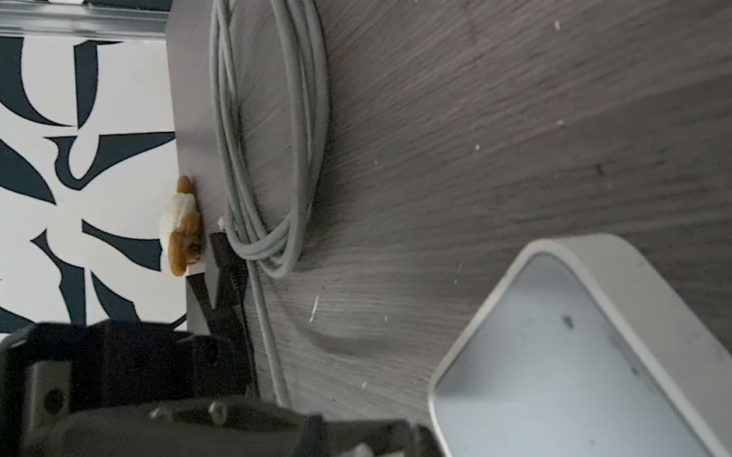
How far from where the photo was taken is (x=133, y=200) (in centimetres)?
73.5

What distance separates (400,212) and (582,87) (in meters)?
0.096

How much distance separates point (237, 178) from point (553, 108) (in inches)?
11.78

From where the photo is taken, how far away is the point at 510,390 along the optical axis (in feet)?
0.423

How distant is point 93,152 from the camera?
2.345ft

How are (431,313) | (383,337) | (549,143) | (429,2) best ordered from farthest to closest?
(383,337) → (431,313) → (429,2) → (549,143)

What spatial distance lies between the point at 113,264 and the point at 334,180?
56.7 cm

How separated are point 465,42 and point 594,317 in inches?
3.61

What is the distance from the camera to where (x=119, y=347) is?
166mm

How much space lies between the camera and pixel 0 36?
0.669 m

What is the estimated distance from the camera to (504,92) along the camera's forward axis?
0.150 m

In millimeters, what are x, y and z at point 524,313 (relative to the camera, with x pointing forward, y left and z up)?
(123, -36, -17)

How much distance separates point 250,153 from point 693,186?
0.327 m

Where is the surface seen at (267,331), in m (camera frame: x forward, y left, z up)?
(0.383, 0.070, -0.065)

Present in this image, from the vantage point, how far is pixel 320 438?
9.7 centimetres

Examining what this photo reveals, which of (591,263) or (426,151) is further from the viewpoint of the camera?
(426,151)

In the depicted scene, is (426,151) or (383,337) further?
(383,337)

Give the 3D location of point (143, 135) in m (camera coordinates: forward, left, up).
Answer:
(0.743, 0.320, 0.129)

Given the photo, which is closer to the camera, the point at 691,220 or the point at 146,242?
the point at 691,220

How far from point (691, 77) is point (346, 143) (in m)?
0.162

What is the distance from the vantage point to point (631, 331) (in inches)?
3.99

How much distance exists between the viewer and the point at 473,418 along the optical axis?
0.141 m

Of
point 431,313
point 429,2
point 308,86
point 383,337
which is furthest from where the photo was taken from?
point 308,86
